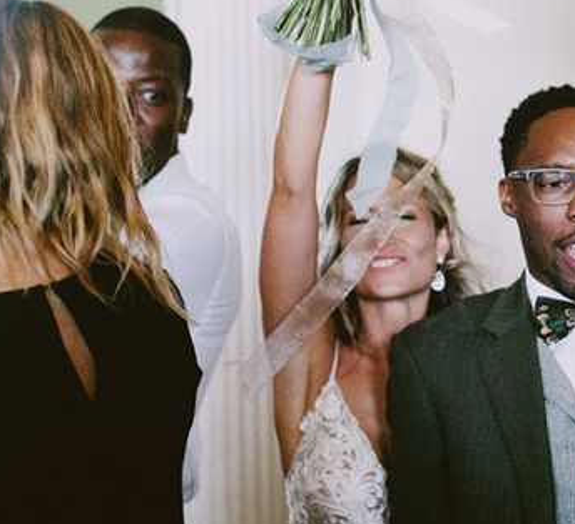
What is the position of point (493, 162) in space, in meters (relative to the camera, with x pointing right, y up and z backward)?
(0.53, 0.26, -3.06)

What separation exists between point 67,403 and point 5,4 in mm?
413

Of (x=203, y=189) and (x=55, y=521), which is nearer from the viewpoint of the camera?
(x=55, y=521)

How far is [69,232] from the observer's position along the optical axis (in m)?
1.19

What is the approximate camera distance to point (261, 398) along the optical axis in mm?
2910

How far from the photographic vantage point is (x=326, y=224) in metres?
2.11

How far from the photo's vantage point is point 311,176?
5.97ft

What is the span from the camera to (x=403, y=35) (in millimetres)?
1777

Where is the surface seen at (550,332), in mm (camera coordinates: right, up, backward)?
(365, -98, -1629)

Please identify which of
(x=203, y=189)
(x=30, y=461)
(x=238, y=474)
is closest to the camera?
(x=30, y=461)

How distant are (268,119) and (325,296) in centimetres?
123

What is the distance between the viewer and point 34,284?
1147 mm

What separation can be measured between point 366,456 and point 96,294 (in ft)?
2.65

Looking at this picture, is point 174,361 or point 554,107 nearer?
point 174,361

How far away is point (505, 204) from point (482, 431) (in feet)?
1.18

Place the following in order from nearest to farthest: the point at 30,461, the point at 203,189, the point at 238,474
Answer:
1. the point at 30,461
2. the point at 203,189
3. the point at 238,474

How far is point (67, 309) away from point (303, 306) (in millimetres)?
721

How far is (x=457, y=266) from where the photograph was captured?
2.06 metres

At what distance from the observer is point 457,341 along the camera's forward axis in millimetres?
1670

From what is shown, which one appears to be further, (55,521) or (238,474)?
(238,474)

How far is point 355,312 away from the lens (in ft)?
6.55

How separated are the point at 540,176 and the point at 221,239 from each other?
704 millimetres

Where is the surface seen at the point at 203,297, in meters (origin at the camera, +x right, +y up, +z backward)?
(-0.15, -0.07, -2.16)
